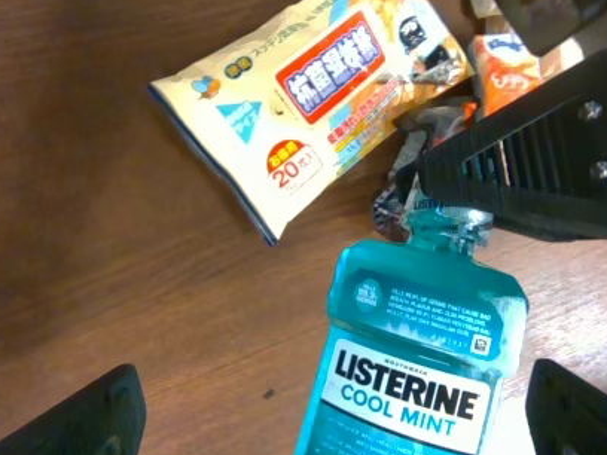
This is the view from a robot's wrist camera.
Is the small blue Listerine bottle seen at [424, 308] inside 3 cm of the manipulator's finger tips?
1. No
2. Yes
1.
